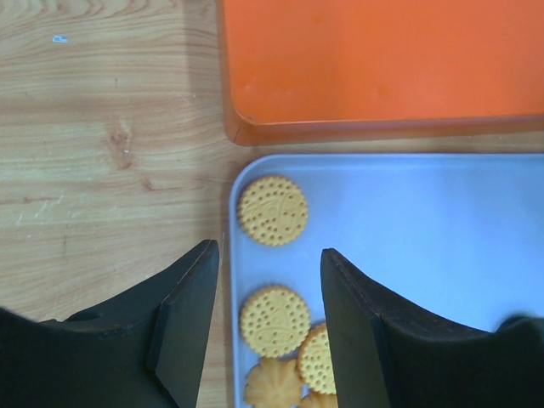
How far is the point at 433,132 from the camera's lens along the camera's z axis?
0.255 meters

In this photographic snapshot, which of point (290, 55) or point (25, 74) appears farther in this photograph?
point (25, 74)

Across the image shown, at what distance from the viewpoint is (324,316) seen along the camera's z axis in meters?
0.263

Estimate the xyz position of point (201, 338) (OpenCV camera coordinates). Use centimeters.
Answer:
(-2.3, 4.4, 11.9)

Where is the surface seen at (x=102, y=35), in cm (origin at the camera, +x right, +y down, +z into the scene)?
(-11.3, -11.3, 24.4)

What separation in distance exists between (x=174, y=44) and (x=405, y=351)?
252 millimetres

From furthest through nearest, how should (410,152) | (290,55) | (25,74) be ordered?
1. (410,152)
2. (25,74)
3. (290,55)

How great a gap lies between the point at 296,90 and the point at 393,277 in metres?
0.158

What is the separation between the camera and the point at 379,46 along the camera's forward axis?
0.204 meters

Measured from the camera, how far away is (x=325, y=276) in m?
0.136

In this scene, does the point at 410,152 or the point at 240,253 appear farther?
the point at 410,152

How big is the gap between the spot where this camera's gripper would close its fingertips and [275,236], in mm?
99

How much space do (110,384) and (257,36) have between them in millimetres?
181

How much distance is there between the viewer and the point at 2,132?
0.761ft

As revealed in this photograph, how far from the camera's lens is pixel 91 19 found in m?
0.243

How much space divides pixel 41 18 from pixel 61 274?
16.8cm

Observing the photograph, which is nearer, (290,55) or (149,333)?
(149,333)

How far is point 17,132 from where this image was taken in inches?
9.19

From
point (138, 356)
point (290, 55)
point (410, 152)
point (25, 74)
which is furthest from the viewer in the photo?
point (410, 152)

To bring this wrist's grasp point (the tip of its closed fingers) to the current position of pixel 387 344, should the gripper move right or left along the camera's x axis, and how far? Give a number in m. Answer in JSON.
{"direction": "right", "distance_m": 0.022}

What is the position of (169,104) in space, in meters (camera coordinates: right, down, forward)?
(-0.070, -0.067, 0.250)

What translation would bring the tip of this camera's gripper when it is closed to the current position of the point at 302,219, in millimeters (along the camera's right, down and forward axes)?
(22, -9, 104)

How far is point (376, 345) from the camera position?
7.0cm

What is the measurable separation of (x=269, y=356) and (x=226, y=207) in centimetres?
10.6

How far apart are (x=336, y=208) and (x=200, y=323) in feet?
0.552

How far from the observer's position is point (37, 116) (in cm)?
23.6

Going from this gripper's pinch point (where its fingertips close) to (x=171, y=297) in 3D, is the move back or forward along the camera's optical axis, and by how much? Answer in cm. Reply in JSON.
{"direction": "back", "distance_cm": 6.0}
